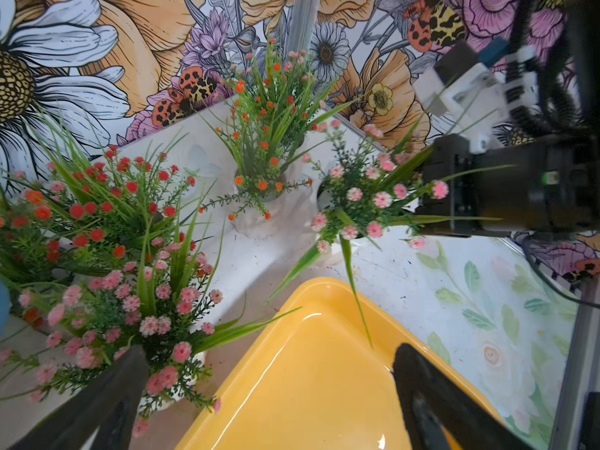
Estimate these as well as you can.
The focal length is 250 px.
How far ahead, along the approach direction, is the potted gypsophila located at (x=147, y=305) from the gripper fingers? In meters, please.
about 0.075 meters
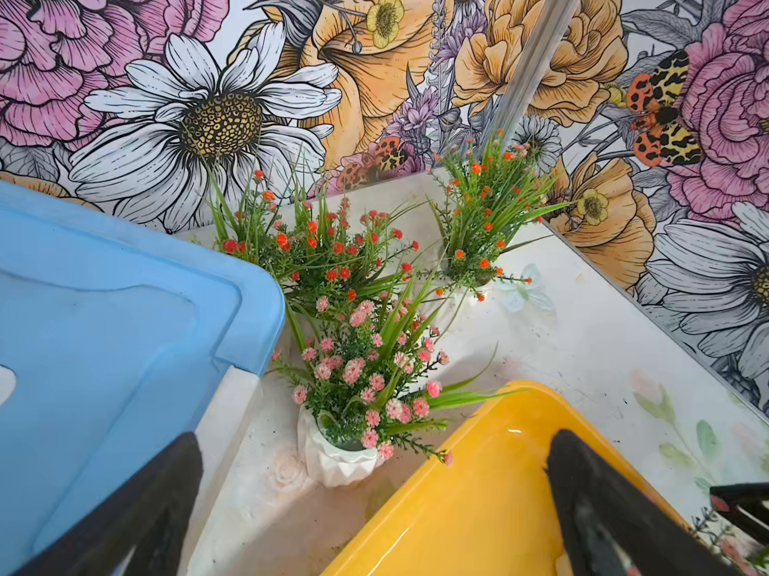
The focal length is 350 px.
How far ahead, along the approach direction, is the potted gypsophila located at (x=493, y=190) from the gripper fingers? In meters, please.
about 0.397 meters
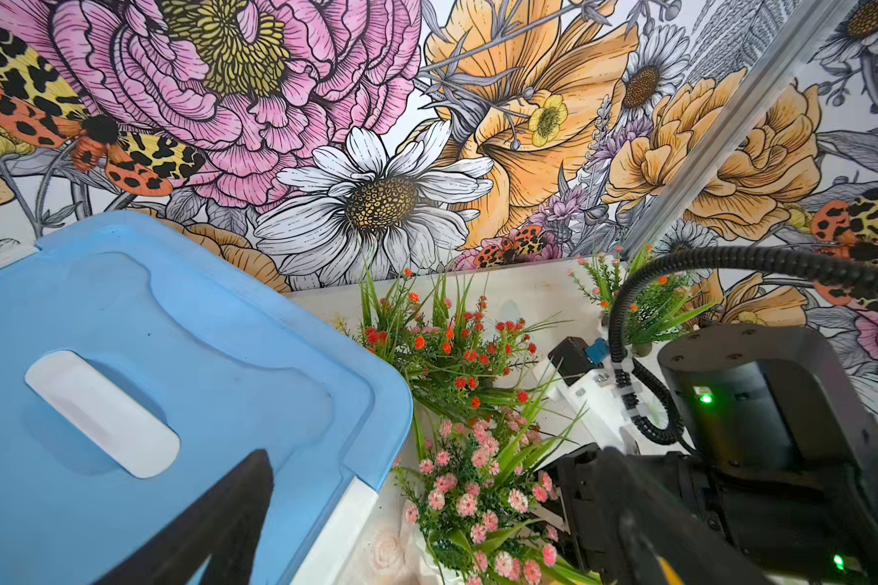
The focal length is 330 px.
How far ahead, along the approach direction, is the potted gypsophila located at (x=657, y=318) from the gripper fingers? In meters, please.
about 0.298 meters
